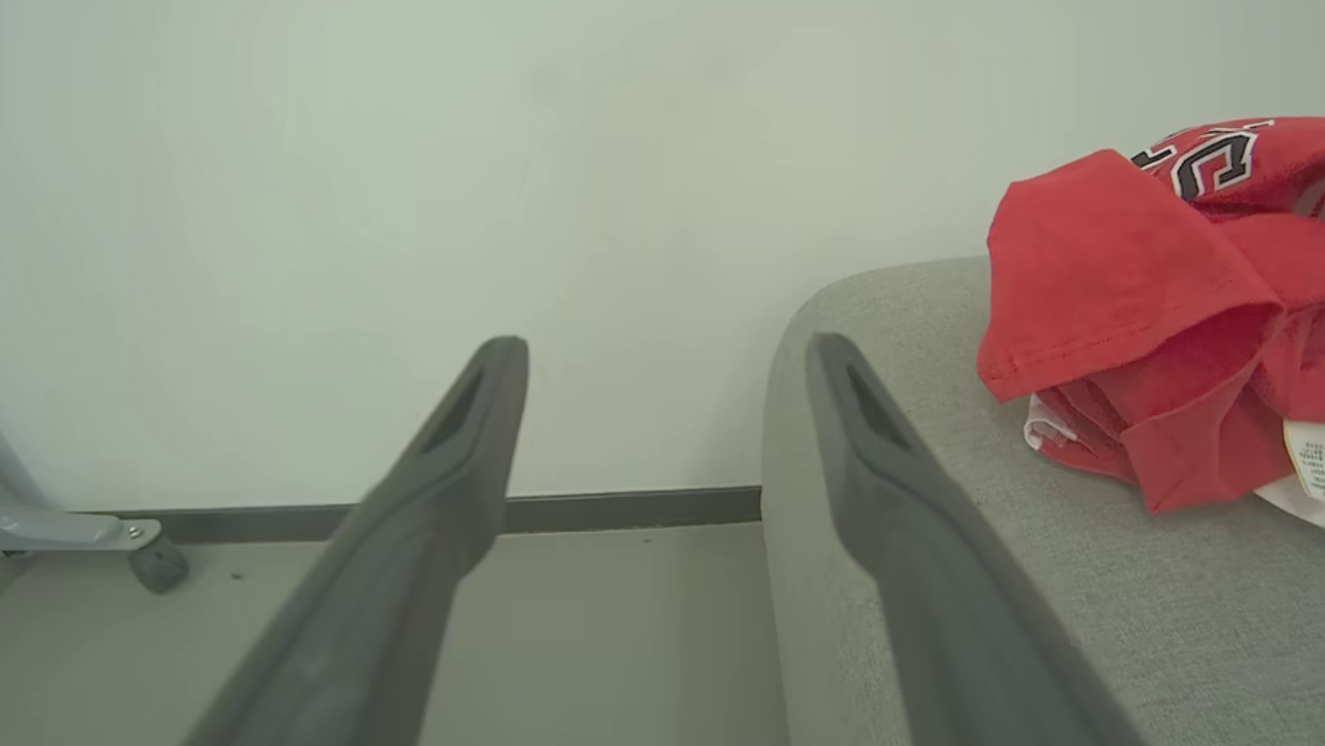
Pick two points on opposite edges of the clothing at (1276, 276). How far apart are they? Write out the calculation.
True size ≈ 12.8 cm
Edges: (1251, 119), (1300, 421)
Size in pixels = √((1300 − 1251)² + (421 − 119)²) = 306 px
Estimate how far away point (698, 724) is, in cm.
62.3
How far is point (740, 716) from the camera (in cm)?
62.7
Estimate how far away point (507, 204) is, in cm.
64.5
